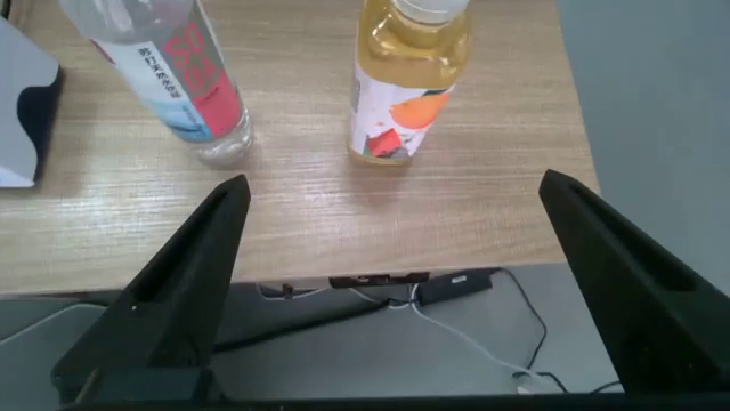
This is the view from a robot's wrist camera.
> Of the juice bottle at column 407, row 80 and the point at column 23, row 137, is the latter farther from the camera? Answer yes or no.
yes
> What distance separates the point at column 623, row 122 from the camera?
approximately 124.0 centimeters
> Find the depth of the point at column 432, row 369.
approximately 98.7 centimeters
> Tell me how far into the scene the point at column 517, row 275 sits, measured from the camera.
approximately 108.0 centimeters
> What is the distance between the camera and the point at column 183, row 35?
approximately 17.6 centimeters
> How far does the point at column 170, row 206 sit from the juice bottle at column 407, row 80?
approximately 20.7 centimeters
